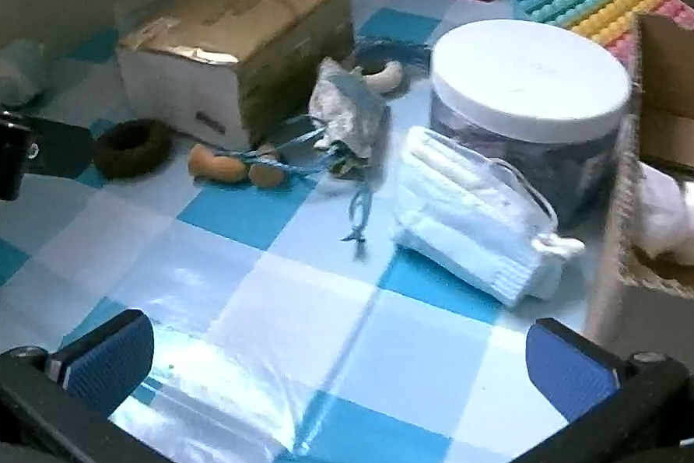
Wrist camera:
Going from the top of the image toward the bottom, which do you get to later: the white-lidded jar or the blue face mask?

the blue face mask

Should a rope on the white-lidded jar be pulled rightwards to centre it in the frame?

no

